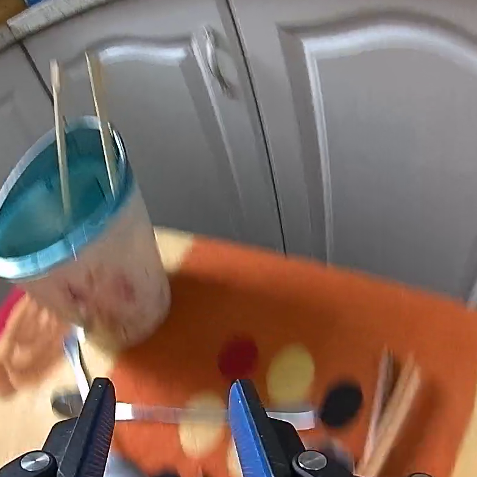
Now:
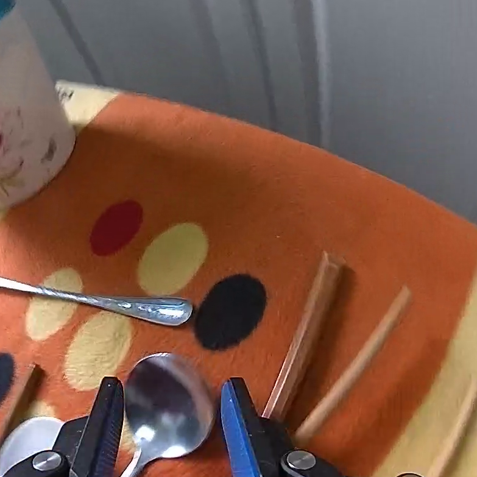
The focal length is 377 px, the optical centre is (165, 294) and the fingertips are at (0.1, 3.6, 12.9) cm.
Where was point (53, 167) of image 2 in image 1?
[162, 310]
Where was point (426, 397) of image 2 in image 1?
[466, 441]
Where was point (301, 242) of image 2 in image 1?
[376, 348]
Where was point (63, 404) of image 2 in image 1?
out of view
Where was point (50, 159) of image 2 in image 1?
[160, 304]
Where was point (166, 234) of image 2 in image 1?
[279, 356]
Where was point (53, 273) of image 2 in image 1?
[192, 397]
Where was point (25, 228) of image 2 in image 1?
[150, 362]
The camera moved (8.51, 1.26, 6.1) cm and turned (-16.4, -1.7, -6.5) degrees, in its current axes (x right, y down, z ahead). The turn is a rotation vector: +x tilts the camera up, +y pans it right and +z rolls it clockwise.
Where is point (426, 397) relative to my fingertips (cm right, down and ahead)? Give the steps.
Match in image 1: (466, 441)
Lens distortion: too large to triangulate
Depth by eye ≈ 11.7 cm
Right of the camera ≈ 10.2 cm
Down from the camera ≈ 4.0 cm
From the fingertips = (right, down, depth) - fingertips = (10.2, 4.0, 11.7) - (0.1, 3.6, 12.9) = (10.1, 0.4, -1.2) cm
Is that point where the fingertips would close? no
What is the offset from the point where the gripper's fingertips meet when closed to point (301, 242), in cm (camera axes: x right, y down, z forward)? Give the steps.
Match in image 1: (376, 348)
Lens distortion: too large to triangulate
Depth by eye ≈ 16.2 cm
Right of the camera ≈ 6.2 cm
Down from the camera ≈ -2.4 cm
From the fingertips = (right, down, depth) - fingertips = (6.2, -2.4, 16.2) - (0.1, 3.6, 12.9) = (6.1, -6.0, 3.3) cm
Is that point where the fingertips would close? no
